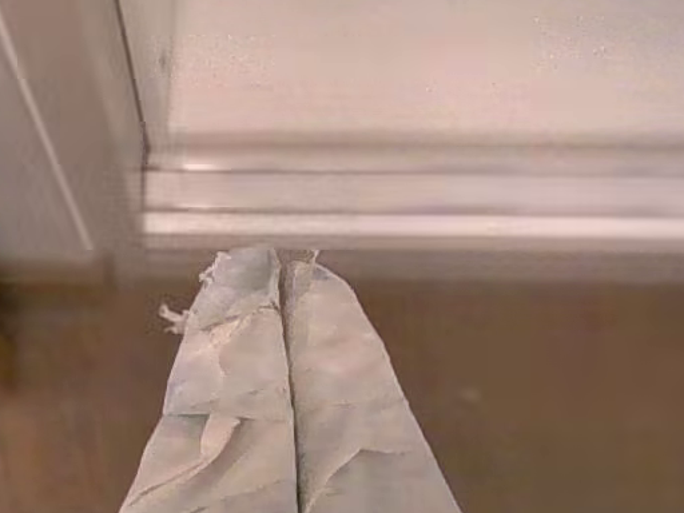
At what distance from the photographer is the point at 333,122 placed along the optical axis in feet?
2.580

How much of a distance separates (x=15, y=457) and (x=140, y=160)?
0.895 feet

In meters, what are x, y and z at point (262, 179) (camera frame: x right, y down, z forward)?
(-0.070, -0.066, 0.763)

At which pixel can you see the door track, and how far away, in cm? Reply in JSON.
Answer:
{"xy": [537, 190], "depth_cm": 78.9}

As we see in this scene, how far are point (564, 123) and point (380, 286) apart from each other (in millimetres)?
212

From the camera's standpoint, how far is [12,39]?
486 mm

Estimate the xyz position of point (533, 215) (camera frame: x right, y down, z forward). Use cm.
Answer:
(15.8, -3.3, 78.2)

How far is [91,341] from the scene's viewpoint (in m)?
0.750

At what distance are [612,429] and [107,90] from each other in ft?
1.624

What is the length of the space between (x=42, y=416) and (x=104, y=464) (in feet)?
0.232

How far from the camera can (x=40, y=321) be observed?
0.753 meters

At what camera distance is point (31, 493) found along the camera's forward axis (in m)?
0.682

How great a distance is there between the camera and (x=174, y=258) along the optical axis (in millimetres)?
766

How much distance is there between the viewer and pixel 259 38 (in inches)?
32.16

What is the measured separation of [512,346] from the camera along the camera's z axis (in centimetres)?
79.0
